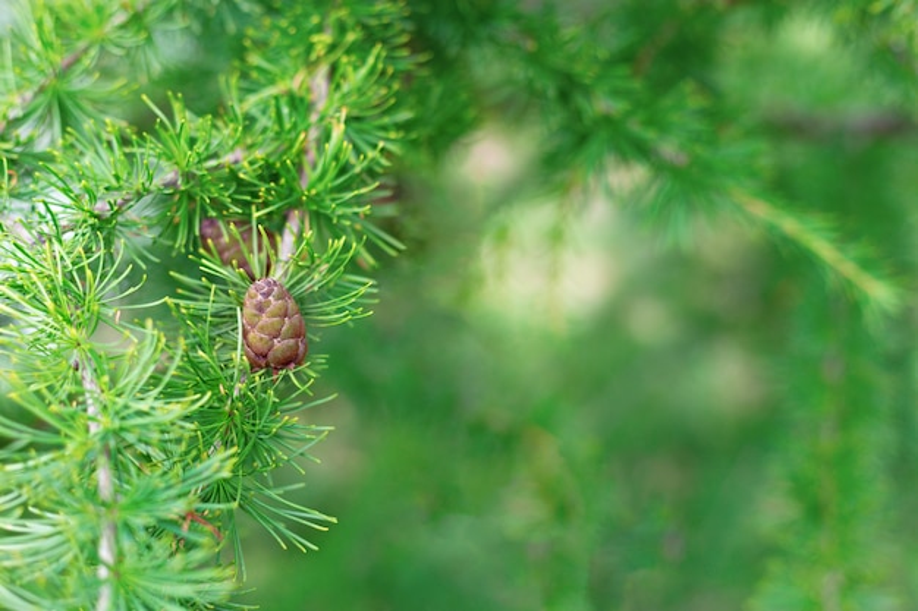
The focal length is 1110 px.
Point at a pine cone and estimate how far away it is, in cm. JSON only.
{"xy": [272, 327], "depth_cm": 29.5}
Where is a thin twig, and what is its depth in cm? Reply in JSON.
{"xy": [304, 172], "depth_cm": 34.7}
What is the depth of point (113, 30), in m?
0.386
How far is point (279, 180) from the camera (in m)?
0.344
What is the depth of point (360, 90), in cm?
36.1
